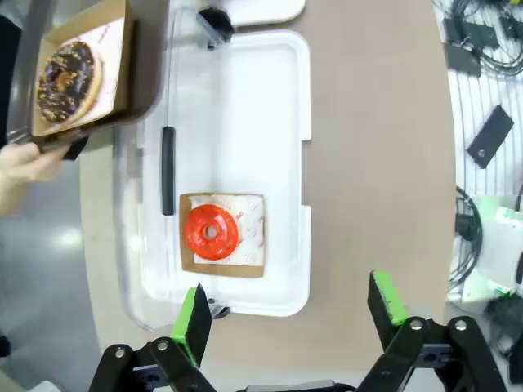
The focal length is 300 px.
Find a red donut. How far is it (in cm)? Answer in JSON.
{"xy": [211, 234], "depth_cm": 47.1}
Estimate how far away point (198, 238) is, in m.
0.465
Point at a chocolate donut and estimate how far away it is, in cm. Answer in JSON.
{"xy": [69, 81], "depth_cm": 25.2}
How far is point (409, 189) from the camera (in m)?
0.432
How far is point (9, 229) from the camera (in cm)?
188.3
